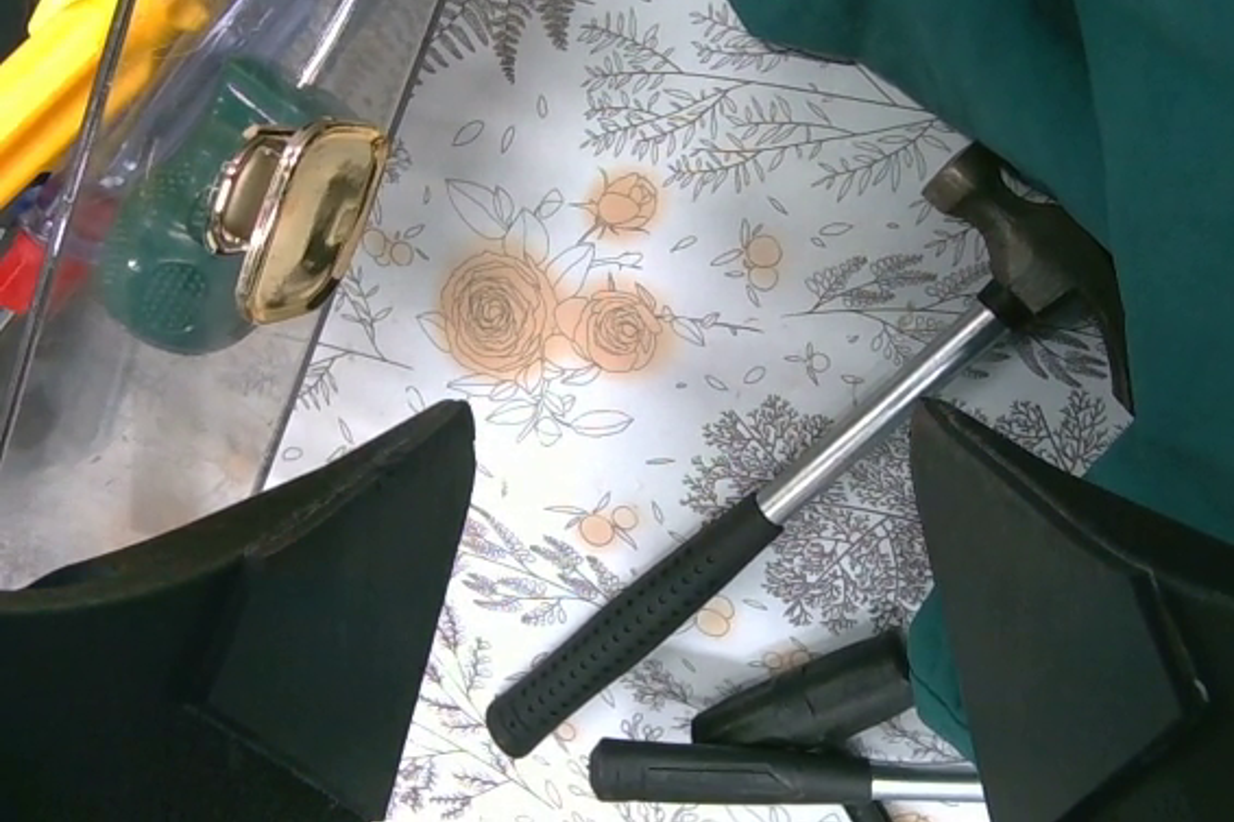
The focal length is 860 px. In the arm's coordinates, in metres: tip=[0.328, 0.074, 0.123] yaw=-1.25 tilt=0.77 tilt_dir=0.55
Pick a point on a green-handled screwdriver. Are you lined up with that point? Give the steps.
Green-handled screwdriver: at (166, 284)
Where the gripper would land if lowered vertically: (776, 330)
Error right in the image: about -0.102 m
Error up in the image: about 0.022 m
Image right, in the arm's axes = (cos(yaw), sin(yaw)) = (cos(-1.25), sin(-1.25)) = (0.315, -0.949)
Image up, in the arm's axes = (-sin(yaw), cos(yaw)) = (0.949, 0.315)
Move = error right * image right + error up * image up = -0.102 * (0.315, -0.949) + 0.022 * (0.949, 0.315) = (-0.011, 0.104) m
New position = tip + move = (0.328, 0.074) + (-0.011, 0.104) = (0.317, 0.178) m
Length of the move = sqrt((-0.011)^2 + 0.104^2) = 0.105 m
Lined up (within 0.02 m)? 0.105 >= 0.02, so no
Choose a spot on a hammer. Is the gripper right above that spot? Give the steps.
Hammer: at (1043, 258)
Where the gripper would land if lowered vertically: (776, 330)
Error right in the image: about 0.072 m
Error up in the image: about 0.023 m
Image right, in the arm's axes = (cos(yaw), sin(yaw)) = (cos(-1.25), sin(-1.25)) = (0.315, -0.949)
Image up, in the arm's axes = (-sin(yaw), cos(yaw)) = (0.949, 0.315)
Move = error right * image right + error up * image up = 0.072 * (0.315, -0.949) + 0.023 * (0.949, 0.315) = (0.045, -0.061) m
New position = tip + move = (0.328, 0.074) + (0.045, -0.061) = (0.373, 0.013) m
Length of the move = sqrt(0.045^2 + (-0.061)^2) = 0.076 m
Lined up (within 0.02 m)? 0.076 >= 0.02, so no
